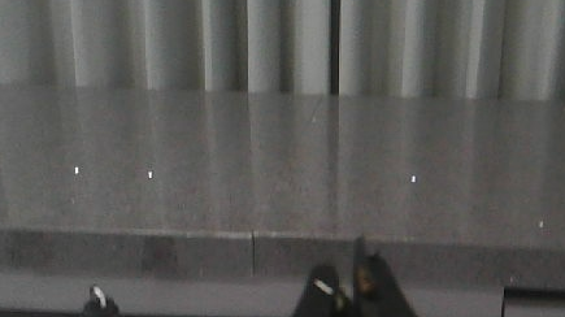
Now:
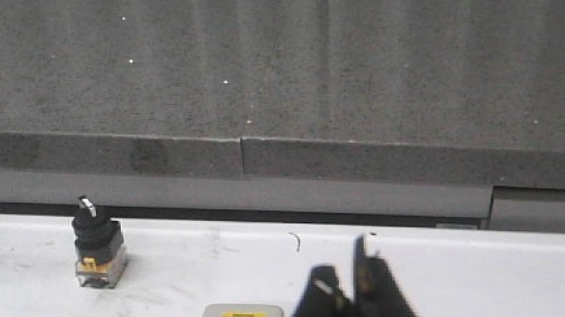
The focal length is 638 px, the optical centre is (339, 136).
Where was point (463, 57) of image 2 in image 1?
[467, 174]
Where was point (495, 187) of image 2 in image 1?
[506, 291]
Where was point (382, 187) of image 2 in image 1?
hidden
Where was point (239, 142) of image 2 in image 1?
[250, 238]
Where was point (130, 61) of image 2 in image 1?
[149, 175]
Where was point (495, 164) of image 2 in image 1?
[504, 263]
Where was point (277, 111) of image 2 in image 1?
[288, 214]
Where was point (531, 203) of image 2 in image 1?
[544, 308]
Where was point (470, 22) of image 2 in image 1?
[474, 148]
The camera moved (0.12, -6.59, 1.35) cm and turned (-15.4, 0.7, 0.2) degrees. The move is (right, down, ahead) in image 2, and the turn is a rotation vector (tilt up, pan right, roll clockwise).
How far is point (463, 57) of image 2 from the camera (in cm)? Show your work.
Match in image 1: (467, 174)
Lens distortion: small
Corrected for the turn = (467, 174) rotated by (15.4, -0.7, -0.2) degrees = (461, 0)
Parallax in y = 0 − 57 = -57 px
Pixels from centre = 0 − 136 = -136 px
Depth = (focal length × move down − pixels from centre × move ahead) / parallax = (638 × (-6.59) − (-136) × 1.35) / (-57) = (-4204.42 − (-183.6)) / (-57) = -4020.82 / (-57) = 70.5 cm
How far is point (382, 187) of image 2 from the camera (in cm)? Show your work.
Match in image 1: hidden, so can't triangulate
Depth by eye ≈ 58.0 cm
